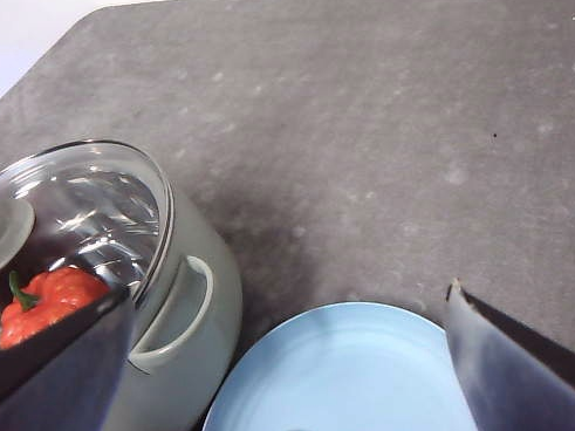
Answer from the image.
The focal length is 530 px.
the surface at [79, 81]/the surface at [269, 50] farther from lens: The surface at [79, 81].
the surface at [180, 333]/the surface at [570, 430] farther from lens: The surface at [180, 333].
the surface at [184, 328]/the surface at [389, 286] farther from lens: The surface at [389, 286].
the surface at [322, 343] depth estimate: 0.40 m.
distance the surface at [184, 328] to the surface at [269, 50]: 0.46 m.
